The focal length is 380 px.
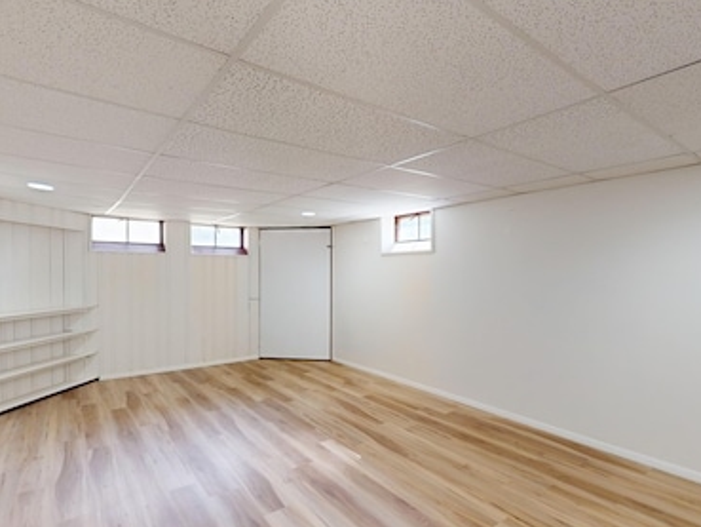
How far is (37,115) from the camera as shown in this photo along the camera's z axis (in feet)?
6.02

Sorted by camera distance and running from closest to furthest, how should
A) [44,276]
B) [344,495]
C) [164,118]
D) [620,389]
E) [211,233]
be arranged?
[164,118] < [344,495] < [620,389] < [44,276] < [211,233]

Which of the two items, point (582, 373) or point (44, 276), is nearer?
point (582, 373)

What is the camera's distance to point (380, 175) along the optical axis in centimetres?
295

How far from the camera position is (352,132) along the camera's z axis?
2.04m

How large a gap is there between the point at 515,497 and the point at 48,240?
536cm

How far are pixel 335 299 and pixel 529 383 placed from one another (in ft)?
10.5

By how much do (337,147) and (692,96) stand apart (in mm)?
1665

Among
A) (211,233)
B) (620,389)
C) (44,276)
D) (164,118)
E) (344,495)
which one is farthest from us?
(211,233)

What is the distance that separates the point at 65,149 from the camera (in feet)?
7.61

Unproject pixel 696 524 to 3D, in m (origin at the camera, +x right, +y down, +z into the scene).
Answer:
(1.97, 1.49, 2.04)

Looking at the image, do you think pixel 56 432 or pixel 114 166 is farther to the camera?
pixel 56 432

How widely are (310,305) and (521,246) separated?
352 centimetres

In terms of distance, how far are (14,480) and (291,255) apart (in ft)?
13.7

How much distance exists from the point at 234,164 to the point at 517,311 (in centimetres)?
284

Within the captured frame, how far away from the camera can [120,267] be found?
5.23m

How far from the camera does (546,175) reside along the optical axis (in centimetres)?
293

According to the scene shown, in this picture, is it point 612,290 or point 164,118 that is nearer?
point 164,118

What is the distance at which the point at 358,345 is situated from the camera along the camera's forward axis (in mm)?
5549

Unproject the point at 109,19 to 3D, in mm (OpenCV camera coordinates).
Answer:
(-699, -702, 1165)

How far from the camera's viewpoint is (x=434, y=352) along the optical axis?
4.44m

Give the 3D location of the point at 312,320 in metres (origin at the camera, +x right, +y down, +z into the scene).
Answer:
(-0.60, 0.95, 6.13)

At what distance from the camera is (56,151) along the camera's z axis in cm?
236
